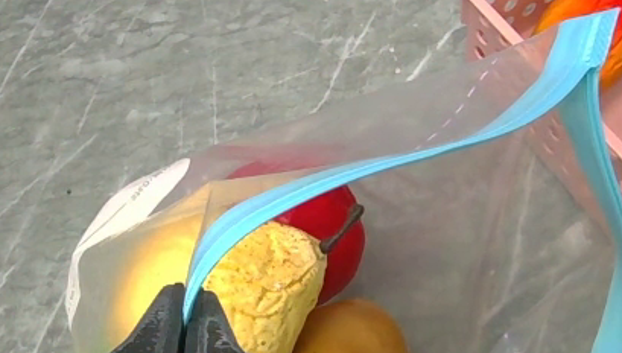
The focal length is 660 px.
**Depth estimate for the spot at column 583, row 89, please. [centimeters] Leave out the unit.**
16.6

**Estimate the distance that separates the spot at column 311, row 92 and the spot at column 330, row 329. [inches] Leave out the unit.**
8.1

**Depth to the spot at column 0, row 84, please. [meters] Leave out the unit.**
0.459

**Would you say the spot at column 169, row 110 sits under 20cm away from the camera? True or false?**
false

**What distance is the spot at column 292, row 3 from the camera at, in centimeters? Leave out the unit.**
45.4

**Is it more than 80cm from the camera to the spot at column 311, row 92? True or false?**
false

